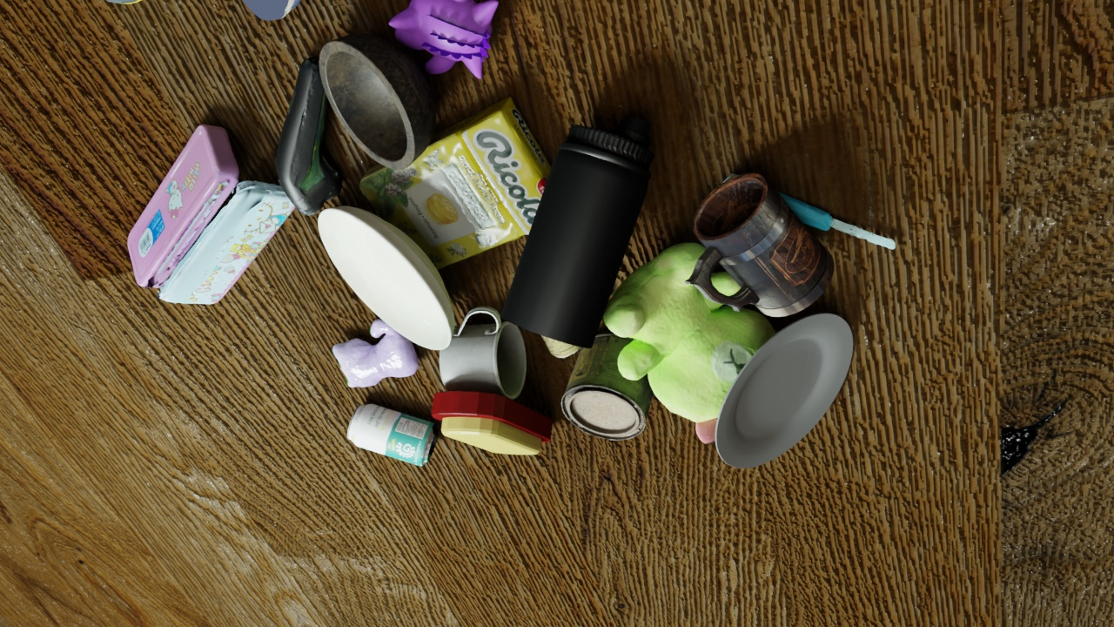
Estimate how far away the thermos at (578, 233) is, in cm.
70.0
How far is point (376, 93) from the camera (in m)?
0.680
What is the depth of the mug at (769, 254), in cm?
69.8
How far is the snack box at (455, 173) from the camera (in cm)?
76.7
